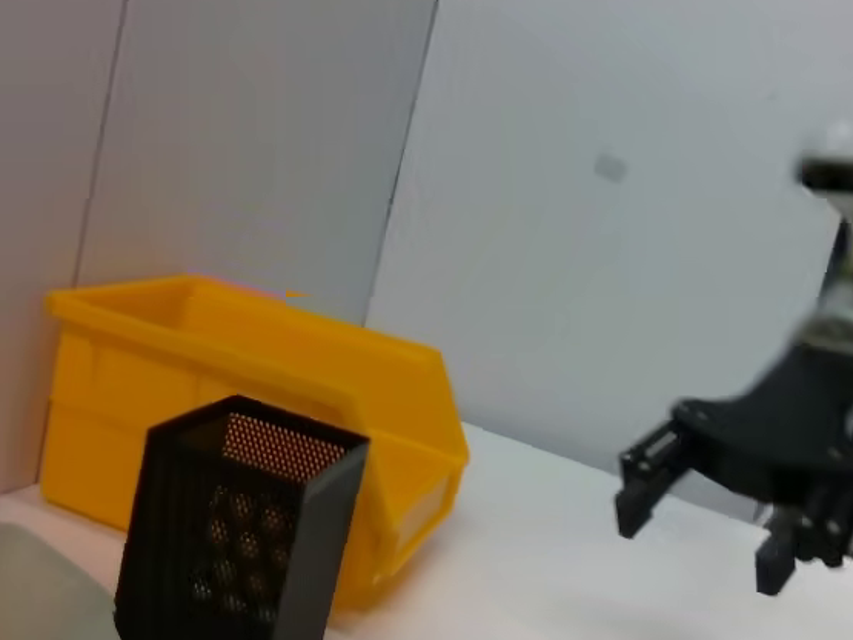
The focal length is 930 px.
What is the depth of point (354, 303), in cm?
87.7
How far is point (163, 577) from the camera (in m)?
0.379
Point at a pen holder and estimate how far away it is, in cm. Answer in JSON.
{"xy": [238, 534], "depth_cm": 37.0}
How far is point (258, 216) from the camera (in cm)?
68.7
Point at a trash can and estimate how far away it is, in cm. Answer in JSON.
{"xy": [254, 380], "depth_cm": 46.9}
